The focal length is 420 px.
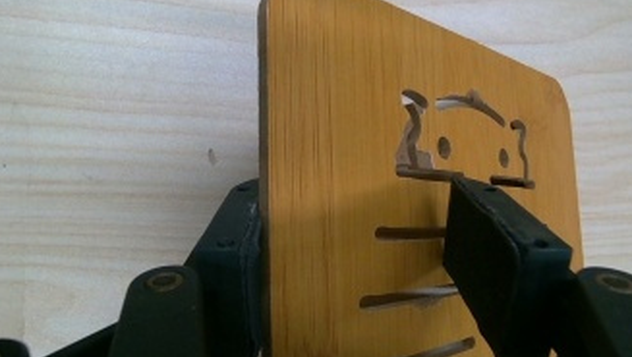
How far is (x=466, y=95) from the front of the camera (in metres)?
0.123

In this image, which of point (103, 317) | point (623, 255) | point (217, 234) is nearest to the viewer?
point (217, 234)

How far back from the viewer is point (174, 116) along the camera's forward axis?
5.67 inches

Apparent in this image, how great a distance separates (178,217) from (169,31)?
2.53 inches

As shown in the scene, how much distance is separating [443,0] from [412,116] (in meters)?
0.086

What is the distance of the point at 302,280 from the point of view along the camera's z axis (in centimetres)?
8.2

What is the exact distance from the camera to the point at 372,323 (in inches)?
3.51

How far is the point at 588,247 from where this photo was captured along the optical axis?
16.5 cm

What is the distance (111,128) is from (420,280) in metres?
0.109

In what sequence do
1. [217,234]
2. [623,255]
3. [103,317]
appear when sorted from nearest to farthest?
[217,234] → [103,317] → [623,255]

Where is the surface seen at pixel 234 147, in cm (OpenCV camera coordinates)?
(-2.8, -1.1, 14.6)

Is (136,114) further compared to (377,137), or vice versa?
(136,114)

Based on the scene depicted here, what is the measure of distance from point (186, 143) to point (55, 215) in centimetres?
4.6

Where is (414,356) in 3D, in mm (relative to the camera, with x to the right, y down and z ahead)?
(23, 41, 94)

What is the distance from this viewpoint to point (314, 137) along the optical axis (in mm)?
88

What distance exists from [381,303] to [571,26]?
0.159 meters

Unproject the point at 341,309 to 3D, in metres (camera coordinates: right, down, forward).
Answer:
(0.005, 0.027, 0.085)

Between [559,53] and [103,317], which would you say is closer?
[103,317]

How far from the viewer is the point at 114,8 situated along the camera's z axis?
0.145 meters

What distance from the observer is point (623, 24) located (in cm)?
18.4

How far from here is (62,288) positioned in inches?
5.16
